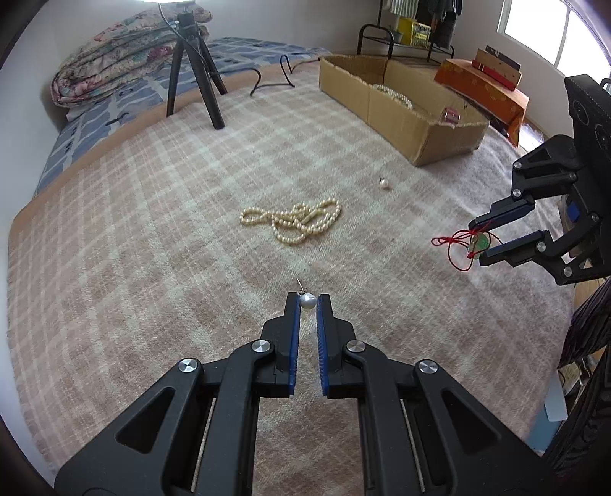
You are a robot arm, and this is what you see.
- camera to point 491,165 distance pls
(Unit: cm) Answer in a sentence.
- Point 491,165 is at a depth of 27.8 centimeters.
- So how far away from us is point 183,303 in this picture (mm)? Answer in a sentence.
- The camera sees point 183,303 at a depth of 161 millimeters.
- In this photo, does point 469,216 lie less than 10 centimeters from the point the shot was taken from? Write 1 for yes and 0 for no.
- 0
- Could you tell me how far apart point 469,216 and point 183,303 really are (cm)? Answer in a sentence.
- The segment joining point 469,216 and point 183,303 has a length of 29.3 centimeters.
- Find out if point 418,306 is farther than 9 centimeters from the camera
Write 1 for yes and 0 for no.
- 1
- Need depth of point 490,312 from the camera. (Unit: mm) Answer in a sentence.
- In camera coordinates, point 490,312 has a depth of 160 millimeters.
